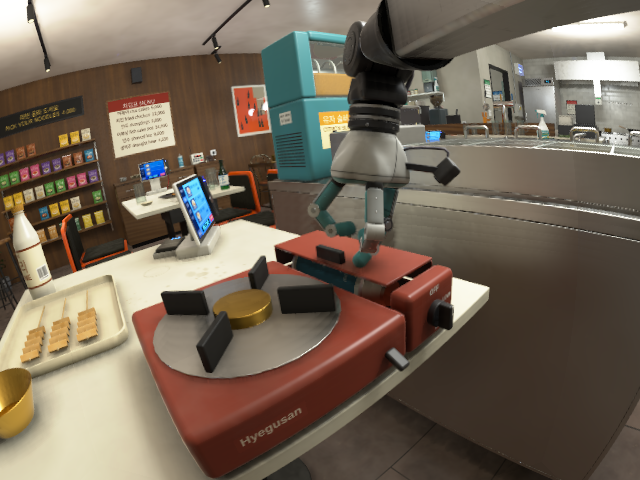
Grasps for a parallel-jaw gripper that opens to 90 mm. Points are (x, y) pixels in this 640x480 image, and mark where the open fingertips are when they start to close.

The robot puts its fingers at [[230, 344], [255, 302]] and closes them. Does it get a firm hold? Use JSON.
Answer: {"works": false, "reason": "finger_hits_object"}

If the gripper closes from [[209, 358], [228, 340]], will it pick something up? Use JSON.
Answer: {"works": false, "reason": "too_narrow"}

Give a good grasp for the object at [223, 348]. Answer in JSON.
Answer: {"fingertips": [[195, 350], [243, 349]]}

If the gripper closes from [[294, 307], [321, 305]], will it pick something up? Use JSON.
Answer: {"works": false, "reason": "too_narrow"}

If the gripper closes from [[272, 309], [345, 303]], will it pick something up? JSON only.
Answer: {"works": true}

